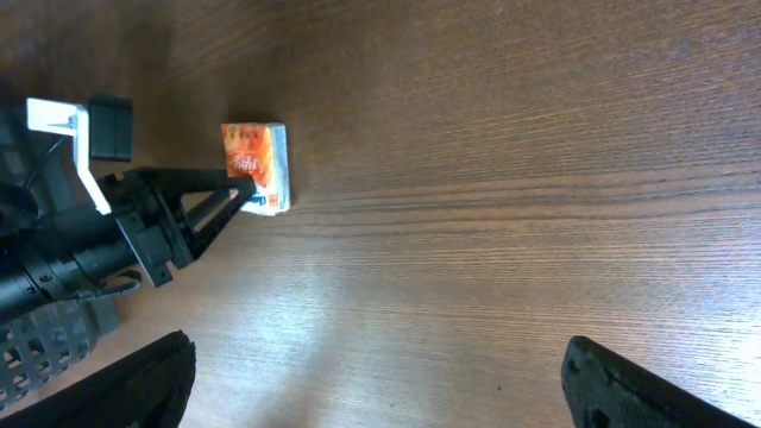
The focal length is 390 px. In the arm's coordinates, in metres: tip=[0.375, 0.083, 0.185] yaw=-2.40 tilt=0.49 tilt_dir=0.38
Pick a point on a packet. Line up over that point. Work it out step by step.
Packet: pixel (255, 140)
Going straight down, the gripper lands at: (505, 198)
Offset right in the image ≈ -0.200 m
Offset up in the image ≈ 0.033 m
Image right, in the arm's axes = (cos(yaw), sin(yaw)) = (cos(-2.40), sin(-2.40)) = (-0.737, -0.675)
Image up, in the arm's axes = (-sin(yaw), cos(yaw)) = (0.675, -0.737)
Move = offset right × image right + offset up × image up = -0.200 × (-0.737, -0.675) + 0.033 × (0.675, -0.737) = (0.170, 0.111) m
New position = tip + move = (0.375, 0.083) + (0.170, 0.111) = (0.545, 0.194) m
Length of the move = √(0.170² + 0.111²) = 0.203 m
Lined up before the move (within 0.02 m)? 0.203 ≥ 0.02, so no
